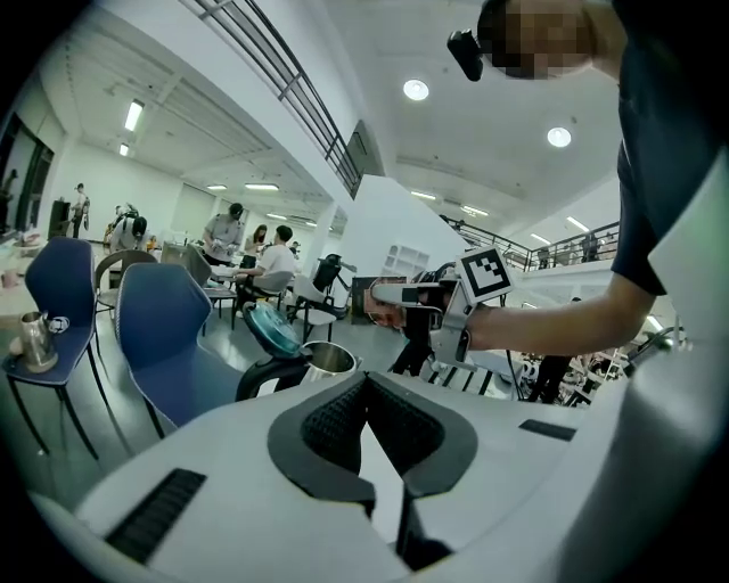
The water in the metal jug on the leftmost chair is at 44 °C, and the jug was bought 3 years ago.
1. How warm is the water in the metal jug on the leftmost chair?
44 °C
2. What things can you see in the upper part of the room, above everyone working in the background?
Ceiling lights and metal railings
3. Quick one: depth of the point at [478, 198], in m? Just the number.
6.71
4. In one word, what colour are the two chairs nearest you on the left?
Blue
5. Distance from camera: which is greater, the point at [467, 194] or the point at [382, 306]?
point at [467, 194]
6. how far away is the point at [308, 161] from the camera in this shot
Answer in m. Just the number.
2.67
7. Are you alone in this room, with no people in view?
No, several people are here
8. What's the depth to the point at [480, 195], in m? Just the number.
6.46
